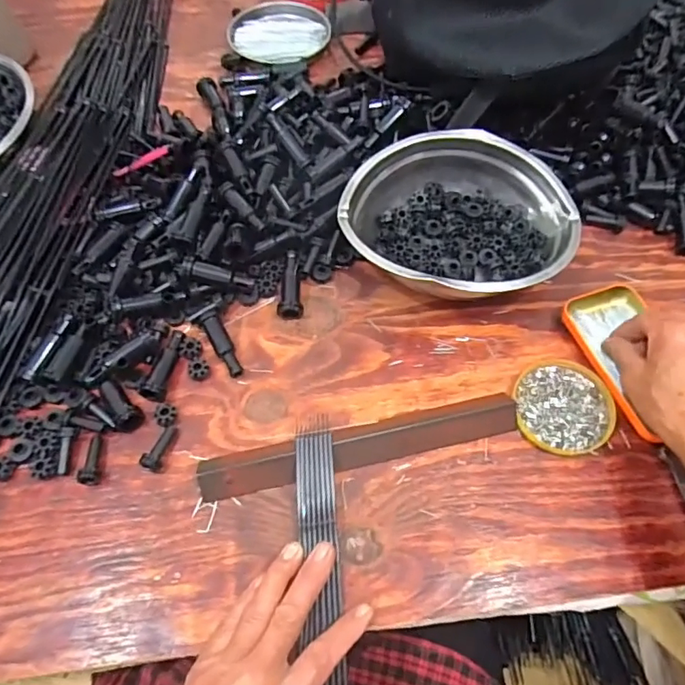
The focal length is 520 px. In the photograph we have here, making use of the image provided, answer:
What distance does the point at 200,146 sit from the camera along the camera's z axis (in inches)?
22.07

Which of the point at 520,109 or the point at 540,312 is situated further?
the point at 520,109

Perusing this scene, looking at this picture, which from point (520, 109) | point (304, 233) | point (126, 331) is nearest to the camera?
point (126, 331)

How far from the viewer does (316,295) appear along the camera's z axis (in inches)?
20.29

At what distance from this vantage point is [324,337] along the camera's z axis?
0.492m

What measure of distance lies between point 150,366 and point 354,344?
18.8 cm

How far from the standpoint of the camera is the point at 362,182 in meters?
0.509

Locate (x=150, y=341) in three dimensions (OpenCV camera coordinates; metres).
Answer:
(-0.170, -0.001, 0.464)

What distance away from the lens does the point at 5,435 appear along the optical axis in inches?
17.27

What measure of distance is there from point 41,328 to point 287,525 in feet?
0.934

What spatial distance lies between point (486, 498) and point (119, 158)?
503 mm

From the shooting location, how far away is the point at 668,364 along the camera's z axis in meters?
0.391

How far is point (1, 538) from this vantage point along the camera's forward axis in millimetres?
406

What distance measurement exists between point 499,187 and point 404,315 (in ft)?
0.609

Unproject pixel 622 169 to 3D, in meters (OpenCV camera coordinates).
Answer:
(0.299, -0.184, 0.559)

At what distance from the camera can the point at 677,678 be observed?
3.016 ft

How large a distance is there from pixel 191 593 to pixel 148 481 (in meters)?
0.095

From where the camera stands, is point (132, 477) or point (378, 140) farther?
point (378, 140)

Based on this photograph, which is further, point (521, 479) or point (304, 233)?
point (304, 233)

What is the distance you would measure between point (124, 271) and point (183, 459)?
0.596ft

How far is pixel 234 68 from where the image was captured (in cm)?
68.6

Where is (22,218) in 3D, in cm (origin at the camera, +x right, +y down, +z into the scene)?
(-30.8, -11.9, 50.3)

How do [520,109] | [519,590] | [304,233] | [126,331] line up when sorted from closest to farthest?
[519,590] < [126,331] < [304,233] < [520,109]
